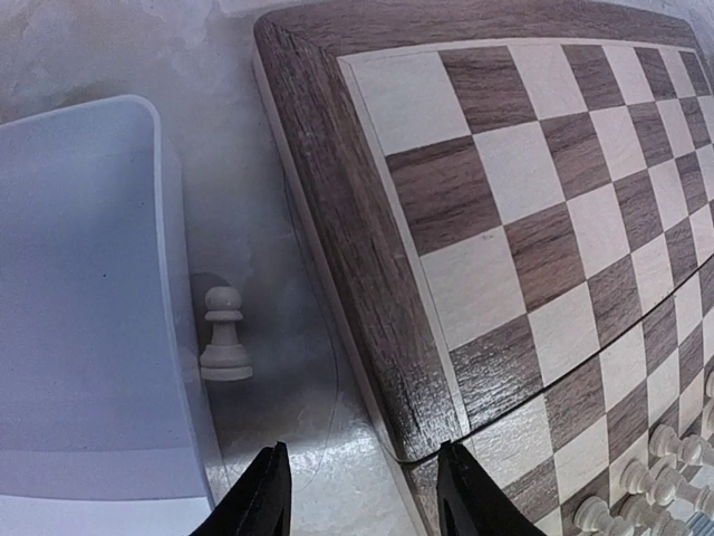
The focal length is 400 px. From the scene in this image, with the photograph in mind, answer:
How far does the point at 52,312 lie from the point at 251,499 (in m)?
0.09

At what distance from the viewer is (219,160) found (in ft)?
0.39

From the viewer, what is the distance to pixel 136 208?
4.40 inches

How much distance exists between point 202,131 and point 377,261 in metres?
0.07

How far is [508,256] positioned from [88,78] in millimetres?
157

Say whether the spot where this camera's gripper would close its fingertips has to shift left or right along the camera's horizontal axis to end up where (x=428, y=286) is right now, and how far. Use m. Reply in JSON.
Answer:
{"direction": "right", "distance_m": 0.019}

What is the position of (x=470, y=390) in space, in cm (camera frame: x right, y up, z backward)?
(3.4, -3.7, -11.4)

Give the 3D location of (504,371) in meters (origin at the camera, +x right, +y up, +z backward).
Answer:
(0.047, -0.033, -0.117)

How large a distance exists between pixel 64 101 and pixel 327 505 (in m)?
0.18

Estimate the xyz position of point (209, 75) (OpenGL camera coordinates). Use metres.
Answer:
(-0.051, 0.066, -0.118)

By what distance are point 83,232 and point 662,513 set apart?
0.875ft

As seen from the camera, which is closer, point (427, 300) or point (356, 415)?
point (427, 300)

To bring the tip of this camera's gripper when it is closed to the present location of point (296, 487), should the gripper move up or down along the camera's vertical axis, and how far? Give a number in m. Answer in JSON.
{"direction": "down", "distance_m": 0.028}

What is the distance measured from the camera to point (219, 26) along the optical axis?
0.12 meters

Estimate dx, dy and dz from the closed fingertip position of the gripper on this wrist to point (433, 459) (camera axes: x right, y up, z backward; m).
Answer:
(0.022, -0.008, -0.017)

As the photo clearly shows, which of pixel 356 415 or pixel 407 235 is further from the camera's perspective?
pixel 356 415

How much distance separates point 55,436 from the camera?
102mm

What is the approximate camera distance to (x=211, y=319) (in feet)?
0.37

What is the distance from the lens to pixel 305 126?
0.10 m

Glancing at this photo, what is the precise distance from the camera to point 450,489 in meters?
0.08

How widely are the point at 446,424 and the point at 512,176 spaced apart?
0.08 metres

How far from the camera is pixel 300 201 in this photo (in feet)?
0.36

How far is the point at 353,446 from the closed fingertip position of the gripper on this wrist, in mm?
39

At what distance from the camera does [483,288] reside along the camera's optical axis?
0.12 meters
